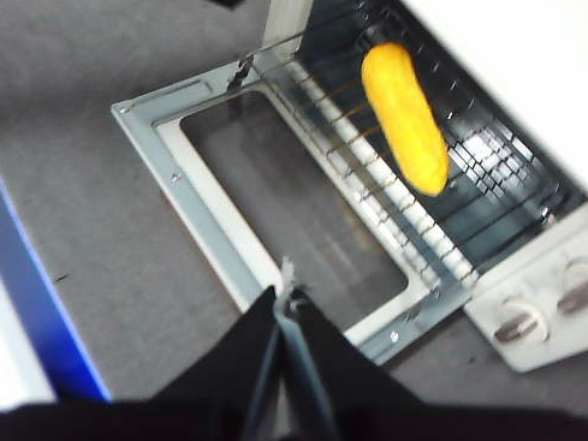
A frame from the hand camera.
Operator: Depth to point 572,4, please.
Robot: about 321 millimeters
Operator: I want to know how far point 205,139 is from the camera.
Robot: about 493 millimeters
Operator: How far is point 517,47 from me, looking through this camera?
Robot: about 320 millimeters
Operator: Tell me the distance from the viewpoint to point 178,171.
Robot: about 429 millimeters
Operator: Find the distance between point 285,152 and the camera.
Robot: about 506 millimeters
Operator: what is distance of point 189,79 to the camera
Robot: about 469 millimeters
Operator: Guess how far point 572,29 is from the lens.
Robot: about 320 millimeters
